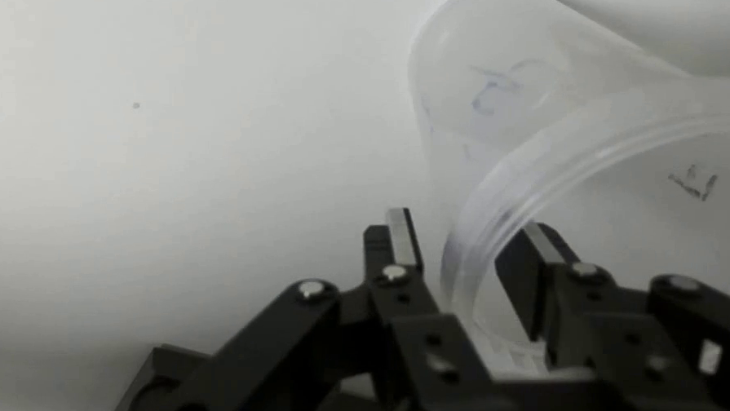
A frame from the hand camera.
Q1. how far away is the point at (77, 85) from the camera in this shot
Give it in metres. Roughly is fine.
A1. 0.23 m

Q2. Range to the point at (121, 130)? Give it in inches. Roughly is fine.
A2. 10 in

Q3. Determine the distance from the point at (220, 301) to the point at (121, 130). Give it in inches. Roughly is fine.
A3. 5 in

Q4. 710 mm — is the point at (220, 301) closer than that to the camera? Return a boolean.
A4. True

